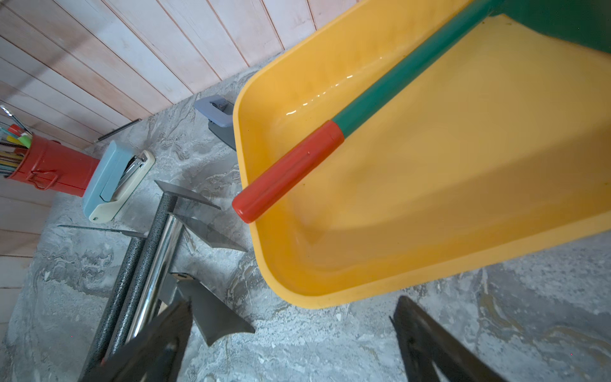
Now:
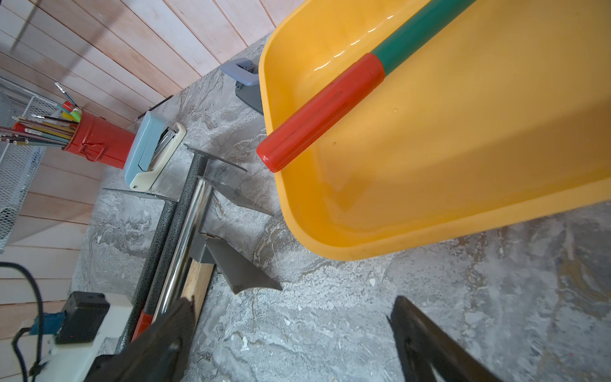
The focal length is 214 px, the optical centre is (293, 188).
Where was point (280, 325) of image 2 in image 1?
[255, 364]
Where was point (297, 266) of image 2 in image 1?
[270, 303]
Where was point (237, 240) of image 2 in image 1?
[210, 277]
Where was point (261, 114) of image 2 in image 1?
[234, 149]
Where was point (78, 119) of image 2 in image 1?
[28, 145]
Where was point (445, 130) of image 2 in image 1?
[395, 180]
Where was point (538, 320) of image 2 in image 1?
[465, 345]
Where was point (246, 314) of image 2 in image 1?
[219, 355]
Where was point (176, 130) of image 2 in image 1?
[143, 158]
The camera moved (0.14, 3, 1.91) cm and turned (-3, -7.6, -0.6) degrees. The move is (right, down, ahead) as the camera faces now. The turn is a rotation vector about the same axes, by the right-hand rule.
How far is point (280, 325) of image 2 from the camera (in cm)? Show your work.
Same point in image 1: (255, 364)
Lens distortion: small, but non-square pixels can throw off triangulation
Estimated depth ~ 22.0 cm
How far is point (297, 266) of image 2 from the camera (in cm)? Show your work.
Same point in image 1: (270, 303)
Lens distortion: small, but non-square pixels can throw off triangulation
Estimated depth ~ 22.9 cm
